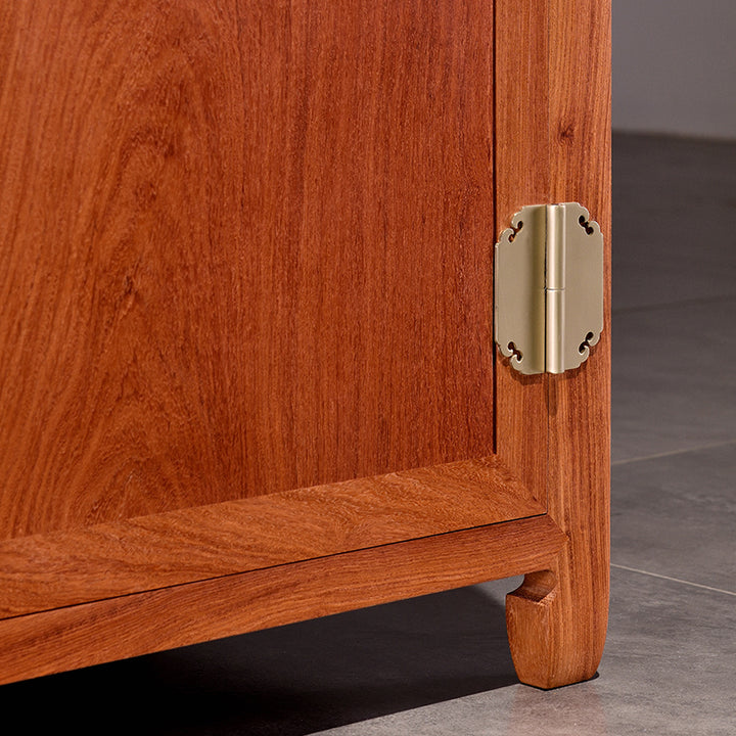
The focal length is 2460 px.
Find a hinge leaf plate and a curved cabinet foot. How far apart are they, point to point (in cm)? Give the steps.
Hinge leaf plate: pixel (549, 288), depth ≈ 112.2 cm
Curved cabinet foot: pixel (558, 624), depth ≈ 115.9 cm
Difference across the image ≈ 15.7 cm
Depth difference = 115.9 − 112.2 = 3.7 cm
Straight-line distance = √(difference across the image² + depth difference²) = √(15.7² + 3.7²) = 16.1 cm
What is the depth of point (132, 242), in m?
1.013
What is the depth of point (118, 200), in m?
1.010
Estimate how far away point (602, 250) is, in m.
1.146
